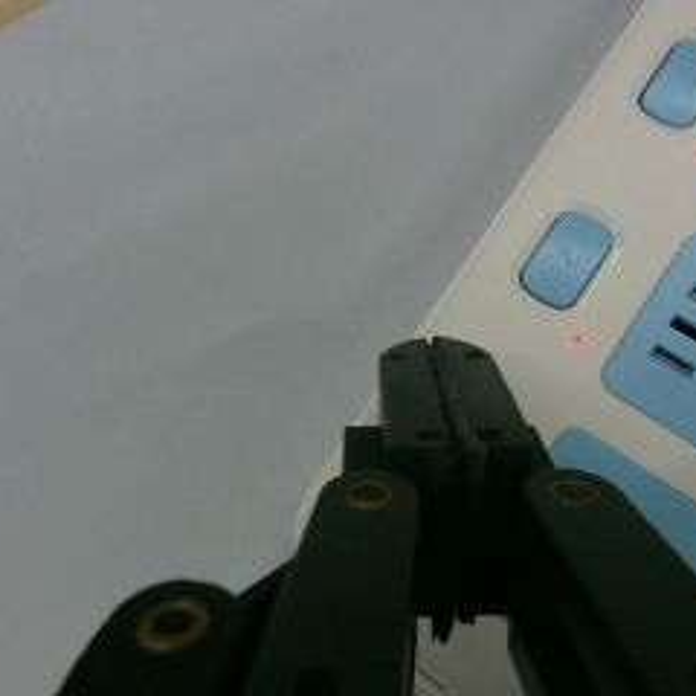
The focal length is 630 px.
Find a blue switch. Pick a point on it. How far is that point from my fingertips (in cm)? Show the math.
Where the fingertips would meet: pixel (437, 384), depth ≈ 11.2 cm
Blue switch: pixel (569, 259), depth ≈ 11.5 cm
Ahead = object depth − fingertip depth = 11.5 − 11.2 = 0.3 cm
Right of the fingertips ≈ 2.5 cm
Down from the fingertips ≈ -2.3 cm
Total distance = √(ahead² + right² + down²) = √(0.3² + 2.5² + (-2.3)²) = 3.4 cm
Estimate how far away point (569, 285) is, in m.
0.114
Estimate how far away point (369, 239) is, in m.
0.153
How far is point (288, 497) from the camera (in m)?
0.143
